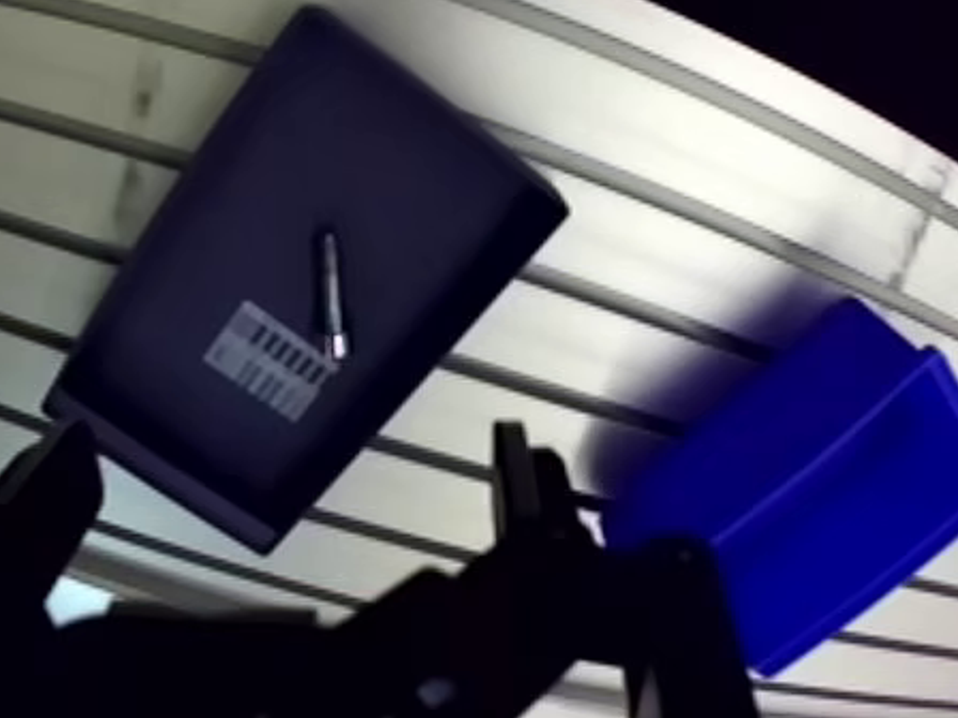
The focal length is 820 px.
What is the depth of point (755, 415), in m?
0.345
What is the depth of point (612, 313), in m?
0.352
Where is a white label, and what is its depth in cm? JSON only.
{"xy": [261, 357], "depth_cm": 35.1}
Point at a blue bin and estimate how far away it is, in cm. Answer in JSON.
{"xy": [815, 516], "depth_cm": 38.2}
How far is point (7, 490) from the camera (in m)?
0.133
